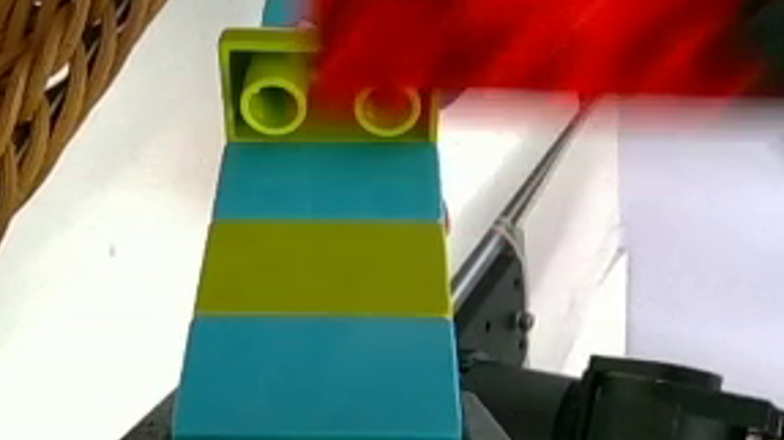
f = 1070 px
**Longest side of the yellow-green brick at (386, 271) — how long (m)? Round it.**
0.03 metres

